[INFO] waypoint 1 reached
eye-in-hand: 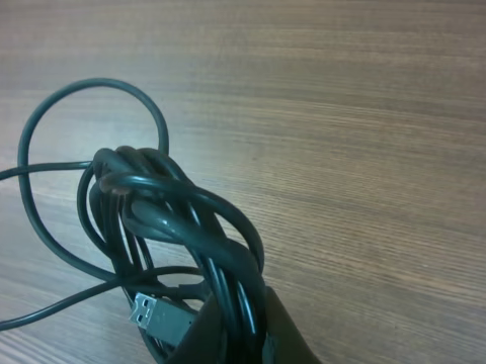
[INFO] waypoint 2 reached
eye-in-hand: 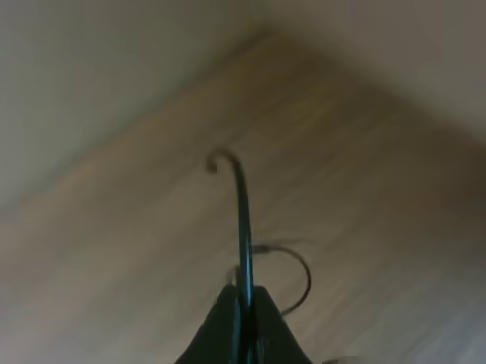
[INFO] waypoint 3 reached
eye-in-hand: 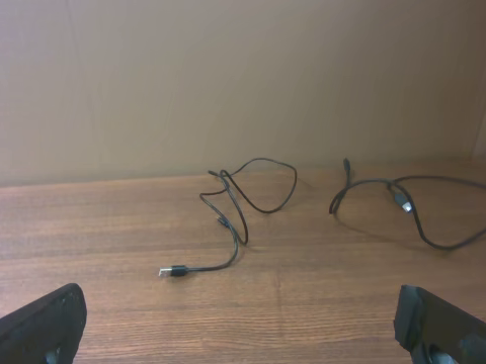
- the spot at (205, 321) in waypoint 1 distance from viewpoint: 6.9cm.
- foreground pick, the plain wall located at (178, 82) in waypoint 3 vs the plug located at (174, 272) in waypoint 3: The plug.
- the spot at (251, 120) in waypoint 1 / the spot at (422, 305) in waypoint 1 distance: 21.4cm.
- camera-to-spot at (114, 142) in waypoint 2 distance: 50.7cm.
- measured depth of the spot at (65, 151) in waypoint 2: 46.3cm.
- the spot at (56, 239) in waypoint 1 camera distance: 32.7cm.
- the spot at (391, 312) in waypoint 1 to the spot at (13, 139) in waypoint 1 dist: 44.1cm.
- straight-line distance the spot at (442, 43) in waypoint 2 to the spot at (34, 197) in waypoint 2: 58.0cm.
